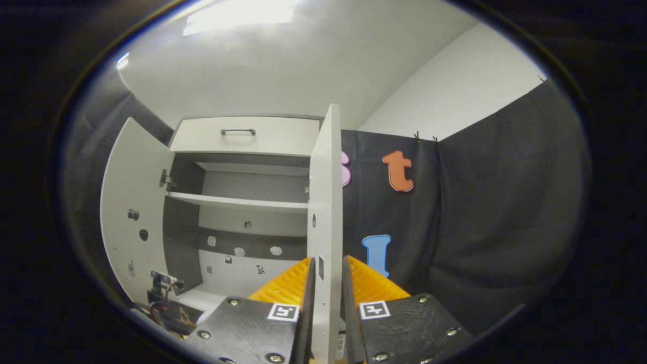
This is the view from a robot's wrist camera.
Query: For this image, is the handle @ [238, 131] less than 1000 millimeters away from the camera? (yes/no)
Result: yes
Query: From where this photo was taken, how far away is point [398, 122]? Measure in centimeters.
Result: 168.6 centimeters
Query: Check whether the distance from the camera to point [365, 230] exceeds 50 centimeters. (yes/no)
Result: yes
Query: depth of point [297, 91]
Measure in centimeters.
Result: 188.5 centimeters
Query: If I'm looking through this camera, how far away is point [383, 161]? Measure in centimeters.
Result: 90.0 centimeters
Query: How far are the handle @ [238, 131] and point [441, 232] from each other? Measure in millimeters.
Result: 1133 millimeters
